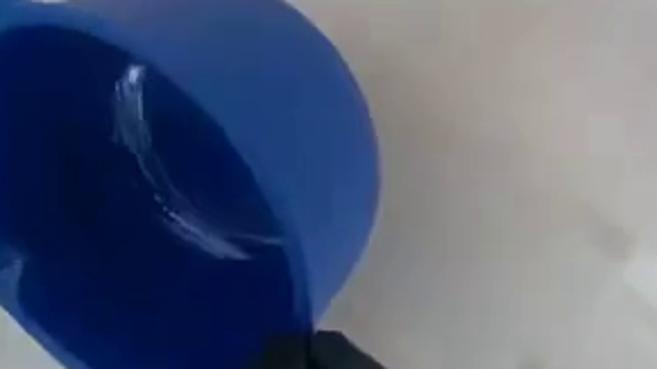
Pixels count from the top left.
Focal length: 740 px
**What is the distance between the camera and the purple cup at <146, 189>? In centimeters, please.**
15.6cm from the camera.

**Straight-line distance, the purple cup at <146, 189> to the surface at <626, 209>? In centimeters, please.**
Looks like 10.0cm.

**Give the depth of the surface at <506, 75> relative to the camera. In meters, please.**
0.157m or so.

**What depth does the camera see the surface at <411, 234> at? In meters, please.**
The camera is 0.165m from the surface at <411, 234>.

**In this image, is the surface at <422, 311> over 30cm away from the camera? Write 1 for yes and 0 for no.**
0

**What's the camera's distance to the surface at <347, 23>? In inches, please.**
Depth: 6.2in.

